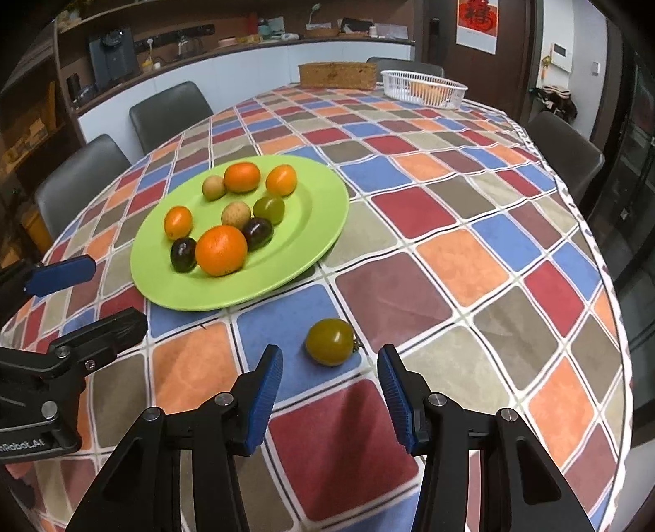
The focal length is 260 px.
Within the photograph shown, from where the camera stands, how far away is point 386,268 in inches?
7.68

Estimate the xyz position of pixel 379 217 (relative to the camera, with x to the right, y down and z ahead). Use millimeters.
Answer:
(49, -46, 235)

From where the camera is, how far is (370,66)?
0.637m

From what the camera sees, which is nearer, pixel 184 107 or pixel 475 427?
pixel 475 427

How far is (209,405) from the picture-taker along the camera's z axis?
0.224 ft

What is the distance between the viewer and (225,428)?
63 millimetres

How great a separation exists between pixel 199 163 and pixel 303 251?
0.308 metres

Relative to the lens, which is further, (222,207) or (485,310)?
(222,207)

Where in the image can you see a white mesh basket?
[424, 89]

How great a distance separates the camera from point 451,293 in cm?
17.6

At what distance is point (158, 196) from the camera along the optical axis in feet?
1.009

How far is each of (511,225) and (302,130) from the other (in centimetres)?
36.3

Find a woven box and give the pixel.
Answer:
(338, 75)

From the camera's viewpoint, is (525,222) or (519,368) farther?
(525,222)

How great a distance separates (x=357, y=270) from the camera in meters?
0.195

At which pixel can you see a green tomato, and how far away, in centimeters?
(269, 209), 21.1 centimeters

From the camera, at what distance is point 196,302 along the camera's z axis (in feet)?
0.514

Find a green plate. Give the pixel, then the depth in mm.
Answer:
[310, 229], 206 mm

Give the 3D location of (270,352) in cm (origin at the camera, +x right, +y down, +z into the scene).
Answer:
(-2.6, 3.9, 11.0)

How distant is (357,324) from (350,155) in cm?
25.4

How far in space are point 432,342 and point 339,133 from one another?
14.47 inches
